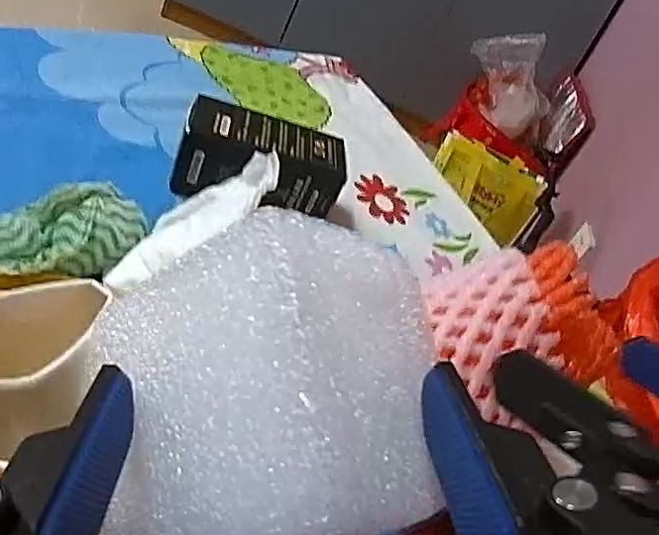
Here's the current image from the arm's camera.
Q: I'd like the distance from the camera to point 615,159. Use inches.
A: approximately 46.1 in
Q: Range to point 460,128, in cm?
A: approximately 152.7 cm
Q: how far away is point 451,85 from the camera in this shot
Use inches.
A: approximately 67.2 in
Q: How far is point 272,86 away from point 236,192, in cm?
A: approximately 24.1 cm
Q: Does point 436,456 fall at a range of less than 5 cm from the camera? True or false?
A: false
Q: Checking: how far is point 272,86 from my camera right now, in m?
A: approximately 0.421 m
